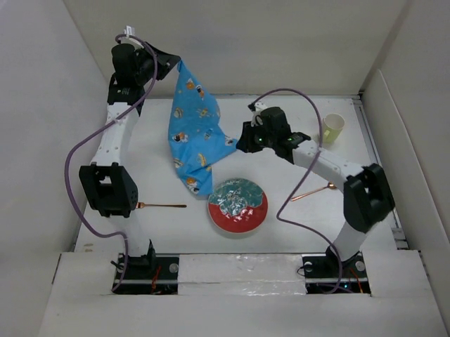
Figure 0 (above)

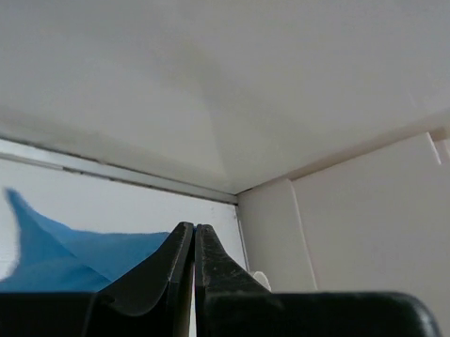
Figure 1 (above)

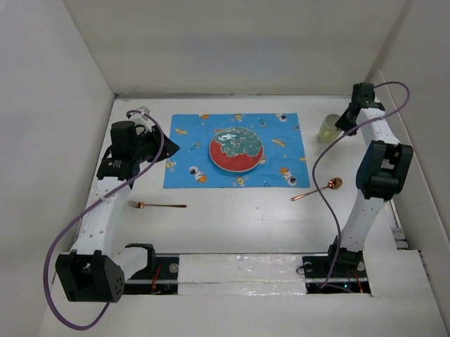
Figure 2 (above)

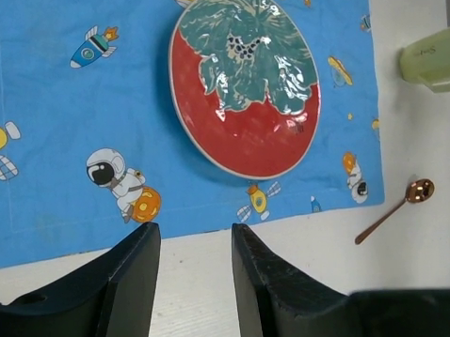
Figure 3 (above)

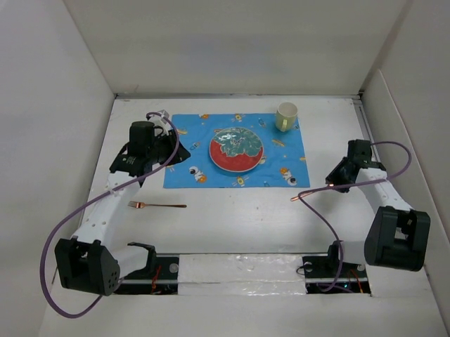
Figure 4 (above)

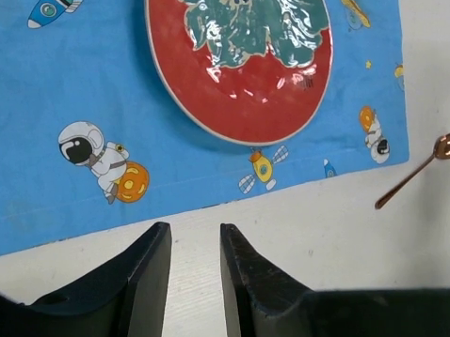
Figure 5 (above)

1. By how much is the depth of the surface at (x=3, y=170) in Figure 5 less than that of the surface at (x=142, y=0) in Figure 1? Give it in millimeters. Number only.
65
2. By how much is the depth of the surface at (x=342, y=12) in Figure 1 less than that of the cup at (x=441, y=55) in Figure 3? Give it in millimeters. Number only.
170
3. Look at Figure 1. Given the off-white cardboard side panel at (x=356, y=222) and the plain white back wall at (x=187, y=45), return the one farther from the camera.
off-white cardboard side panel
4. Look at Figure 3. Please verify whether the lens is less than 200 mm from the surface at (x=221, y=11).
No
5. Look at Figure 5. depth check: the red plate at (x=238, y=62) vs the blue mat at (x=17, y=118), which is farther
red plate
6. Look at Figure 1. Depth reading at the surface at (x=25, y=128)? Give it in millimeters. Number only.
479
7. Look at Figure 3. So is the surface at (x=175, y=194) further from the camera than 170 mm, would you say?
Yes
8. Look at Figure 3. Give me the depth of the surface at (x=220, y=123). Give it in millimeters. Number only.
400
